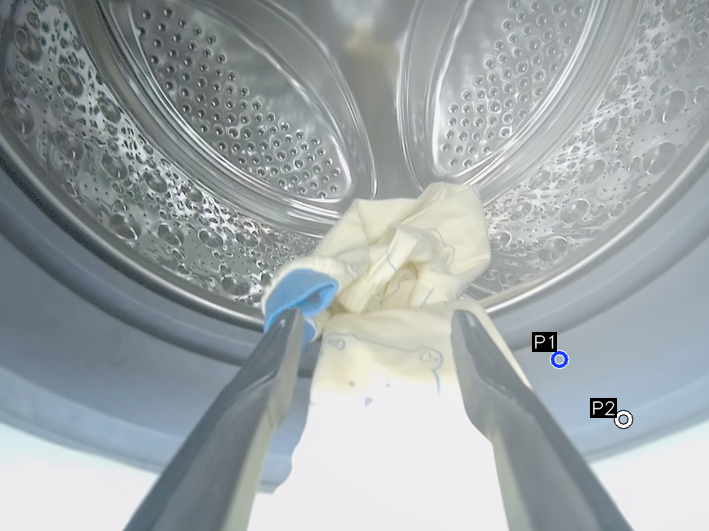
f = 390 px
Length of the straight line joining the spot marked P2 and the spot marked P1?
3.5 cm.
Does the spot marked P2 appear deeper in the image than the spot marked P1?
No.
